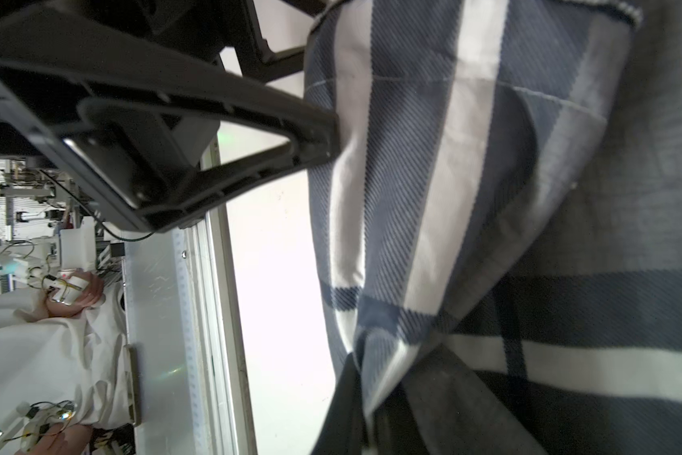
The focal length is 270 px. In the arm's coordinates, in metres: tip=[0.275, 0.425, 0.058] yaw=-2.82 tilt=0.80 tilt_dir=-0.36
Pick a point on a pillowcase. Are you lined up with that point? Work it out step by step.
Pillowcase: pixel (438, 181)
Going straight down, the gripper lands at: (424, 325)
Offset right in the picture ≈ 0.030 m
Offset up in the picture ≈ 0.059 m
Picture right, in the arm's axes = (cos(yaw), sin(yaw)) = (cos(-2.82), sin(-2.82)) = (-0.949, -0.316)
Picture up, in the arm's axes = (-sin(yaw), cos(yaw)) = (0.316, -0.949)
Move = offset right * picture right + offset up * picture up = 0.030 * (-0.949, -0.316) + 0.059 * (0.316, -0.949) = (-0.010, -0.065) m
Target = tip + move = (0.275, 0.425) + (-0.010, -0.065) = (0.265, 0.360) m
Length of the move = sqrt((-0.010)^2 + (-0.065)^2) = 0.066 m
Lined up (within 0.02 m)? 0.066 >= 0.02, so no
